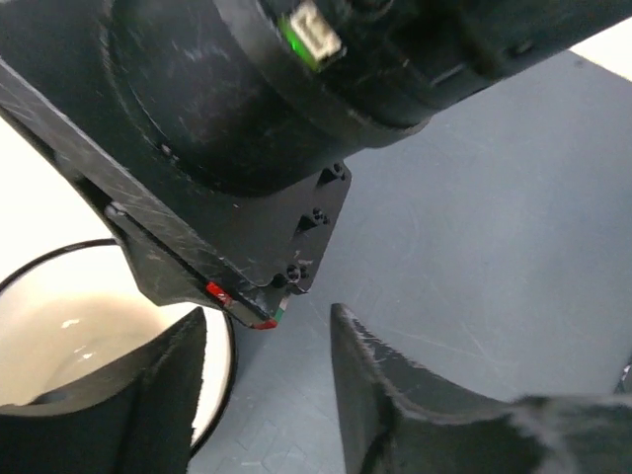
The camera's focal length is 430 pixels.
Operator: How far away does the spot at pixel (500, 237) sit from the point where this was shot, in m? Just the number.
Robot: 0.254
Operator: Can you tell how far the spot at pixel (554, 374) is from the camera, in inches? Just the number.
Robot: 9.6
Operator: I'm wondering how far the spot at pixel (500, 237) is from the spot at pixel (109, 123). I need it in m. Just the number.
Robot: 0.231
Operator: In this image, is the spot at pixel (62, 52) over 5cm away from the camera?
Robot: Yes
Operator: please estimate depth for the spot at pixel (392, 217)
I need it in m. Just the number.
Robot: 0.254
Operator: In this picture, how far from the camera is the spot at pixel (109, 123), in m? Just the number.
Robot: 0.076
